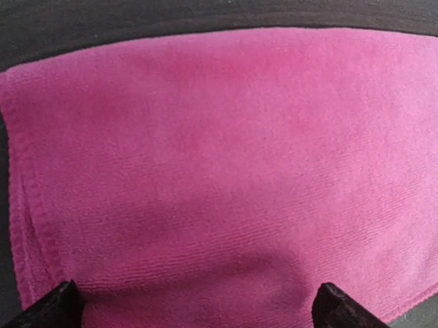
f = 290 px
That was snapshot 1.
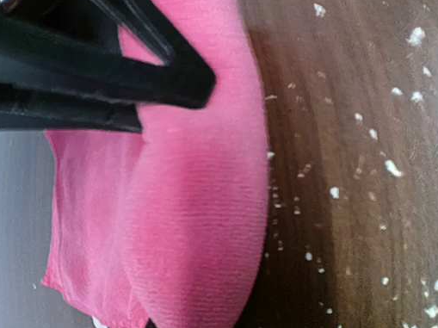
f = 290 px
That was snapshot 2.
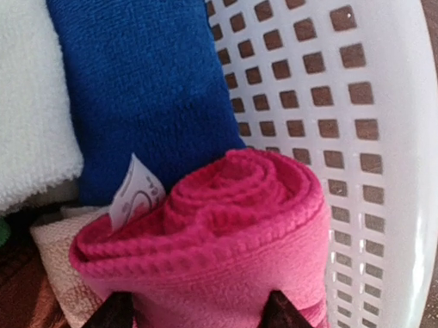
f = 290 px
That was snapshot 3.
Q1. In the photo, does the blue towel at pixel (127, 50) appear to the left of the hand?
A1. Yep

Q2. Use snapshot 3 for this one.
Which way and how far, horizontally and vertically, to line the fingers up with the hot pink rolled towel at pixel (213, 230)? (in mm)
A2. Move the gripper 4 mm to the right and 41 mm up.

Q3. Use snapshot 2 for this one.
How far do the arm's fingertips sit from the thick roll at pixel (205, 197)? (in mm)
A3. Around 48 mm, I'd say.

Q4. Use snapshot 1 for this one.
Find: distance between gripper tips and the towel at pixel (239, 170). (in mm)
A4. Estimated at 51 mm.

